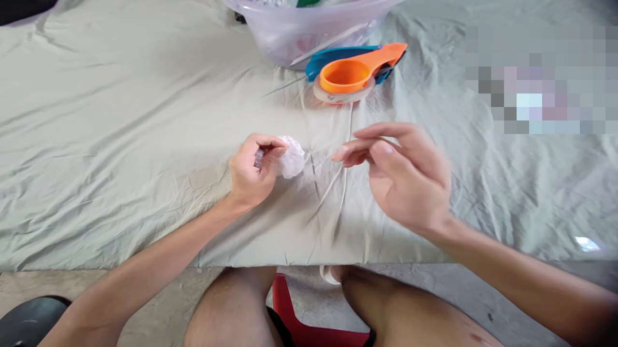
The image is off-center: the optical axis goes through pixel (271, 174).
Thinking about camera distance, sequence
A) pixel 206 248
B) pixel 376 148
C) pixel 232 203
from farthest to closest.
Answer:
pixel 206 248, pixel 232 203, pixel 376 148

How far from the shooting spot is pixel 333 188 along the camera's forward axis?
25.1 cm

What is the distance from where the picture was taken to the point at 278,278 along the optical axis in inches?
24.46

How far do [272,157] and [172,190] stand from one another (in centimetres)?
21.5

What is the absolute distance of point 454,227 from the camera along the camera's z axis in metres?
0.139

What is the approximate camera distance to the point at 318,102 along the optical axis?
0.987 ft

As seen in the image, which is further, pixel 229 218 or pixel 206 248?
pixel 206 248

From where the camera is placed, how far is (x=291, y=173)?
0.214 m

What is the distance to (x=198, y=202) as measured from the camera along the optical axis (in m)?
0.265

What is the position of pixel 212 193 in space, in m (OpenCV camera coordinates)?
(-0.104, 0.044, 0.269)

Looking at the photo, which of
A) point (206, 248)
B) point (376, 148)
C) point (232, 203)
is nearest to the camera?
point (376, 148)

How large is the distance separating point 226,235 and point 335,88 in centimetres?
36.4

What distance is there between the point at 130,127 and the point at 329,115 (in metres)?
0.413

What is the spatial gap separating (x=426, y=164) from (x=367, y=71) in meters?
0.247

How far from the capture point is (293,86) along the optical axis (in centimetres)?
31.9

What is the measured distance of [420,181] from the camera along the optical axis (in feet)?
0.386

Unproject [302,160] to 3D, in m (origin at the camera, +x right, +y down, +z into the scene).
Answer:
(0.046, -0.026, 0.220)

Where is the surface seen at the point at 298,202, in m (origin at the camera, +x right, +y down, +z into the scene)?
(0.045, 0.060, 0.249)

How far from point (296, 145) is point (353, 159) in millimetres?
86

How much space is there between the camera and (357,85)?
9.76 inches

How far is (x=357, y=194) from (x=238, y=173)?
0.194 meters

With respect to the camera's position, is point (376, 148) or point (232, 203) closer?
point (376, 148)
